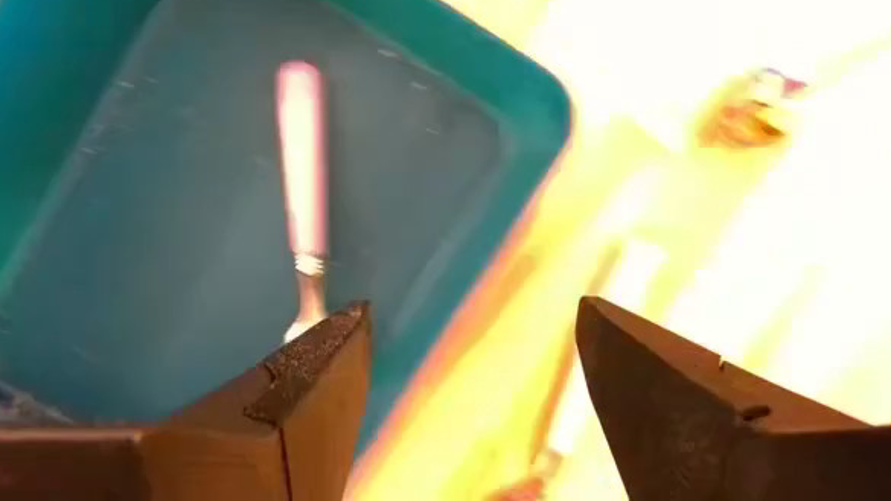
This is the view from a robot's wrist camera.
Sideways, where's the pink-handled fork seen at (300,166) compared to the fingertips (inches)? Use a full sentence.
Relative to the jaws, the side-to-side position of the pink-handled fork seen at (300,166) is 2.7 inches to the left.
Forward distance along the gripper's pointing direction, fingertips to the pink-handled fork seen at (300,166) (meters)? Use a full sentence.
The remaining forward travel before the fingers are even with the pink-handled fork seen at (300,166) is 0.123 meters.
